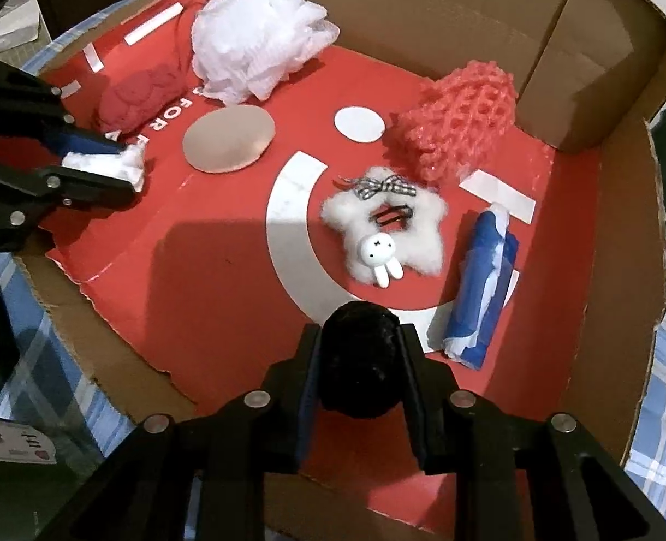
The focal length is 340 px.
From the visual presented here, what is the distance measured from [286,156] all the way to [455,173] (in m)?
0.092

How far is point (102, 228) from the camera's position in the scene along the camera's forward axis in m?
0.156

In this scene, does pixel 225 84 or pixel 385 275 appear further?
pixel 225 84

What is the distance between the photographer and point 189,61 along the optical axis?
21.3 cm

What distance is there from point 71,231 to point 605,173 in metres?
0.315

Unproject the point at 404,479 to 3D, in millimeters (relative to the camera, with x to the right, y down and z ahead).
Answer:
(28, 87, 118)

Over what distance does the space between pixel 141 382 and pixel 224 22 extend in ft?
0.637

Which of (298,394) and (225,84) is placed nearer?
(298,394)

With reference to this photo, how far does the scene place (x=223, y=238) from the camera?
0.521ft

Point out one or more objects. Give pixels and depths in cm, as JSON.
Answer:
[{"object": "black fuzzy ball", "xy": [356, 358], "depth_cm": 10.2}, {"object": "red sheet", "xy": [217, 250], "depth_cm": 15.6}]

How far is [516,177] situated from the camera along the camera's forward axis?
0.607 feet

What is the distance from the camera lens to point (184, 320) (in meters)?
0.140

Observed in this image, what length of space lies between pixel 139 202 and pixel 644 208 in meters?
0.256

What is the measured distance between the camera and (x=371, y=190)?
6.16 inches

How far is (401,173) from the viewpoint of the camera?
182 millimetres

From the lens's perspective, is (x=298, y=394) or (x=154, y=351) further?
(x=154, y=351)

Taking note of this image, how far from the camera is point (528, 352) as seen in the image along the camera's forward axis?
5.24 inches

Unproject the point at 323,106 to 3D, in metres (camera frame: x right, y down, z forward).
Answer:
(-0.007, -0.105, 0.199)
